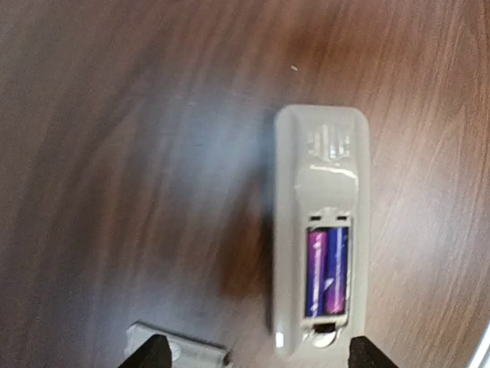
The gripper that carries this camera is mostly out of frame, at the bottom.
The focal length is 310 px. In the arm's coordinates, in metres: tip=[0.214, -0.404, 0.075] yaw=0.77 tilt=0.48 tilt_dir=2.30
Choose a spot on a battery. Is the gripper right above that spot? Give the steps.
Battery: pixel (317, 237)
Where the gripper would land: (256, 298)
Gap right in the image: about 0.028 m
Gap up in the image: about 0.035 m
Image right, in the arm's axes = (cos(yaw), sin(yaw)) = (cos(0.77), sin(0.77)) = (0.718, 0.696)
Image up, in the arm's axes = (-sin(yaw), cos(yaw)) = (-0.696, 0.718)
Move = gap right * image right + gap up * image up = 0.028 * (0.718, 0.696) + 0.035 * (-0.696, 0.718) = (-0.004, 0.045) m
New position = tip + move = (0.214, -0.404) + (-0.004, 0.045) = (0.210, -0.359) m
Length of the move = sqrt((-0.004)^2 + 0.045^2) = 0.045 m
Lined up (within 0.02 m)? 0.045 >= 0.02, so no
